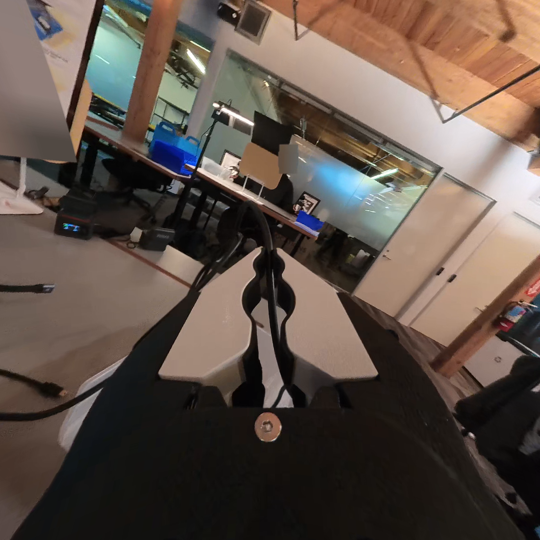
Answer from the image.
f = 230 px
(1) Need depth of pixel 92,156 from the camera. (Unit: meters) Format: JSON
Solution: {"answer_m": 2.26}
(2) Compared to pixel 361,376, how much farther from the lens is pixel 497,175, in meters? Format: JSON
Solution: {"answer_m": 3.25}
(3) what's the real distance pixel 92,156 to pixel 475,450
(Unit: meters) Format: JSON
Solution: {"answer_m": 4.40}
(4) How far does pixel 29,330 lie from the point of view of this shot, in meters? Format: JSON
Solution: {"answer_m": 0.36}
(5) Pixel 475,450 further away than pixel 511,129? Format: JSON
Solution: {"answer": false}
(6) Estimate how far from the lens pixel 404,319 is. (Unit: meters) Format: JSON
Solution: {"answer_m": 4.15}
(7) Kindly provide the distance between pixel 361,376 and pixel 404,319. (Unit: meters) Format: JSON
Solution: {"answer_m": 4.84}
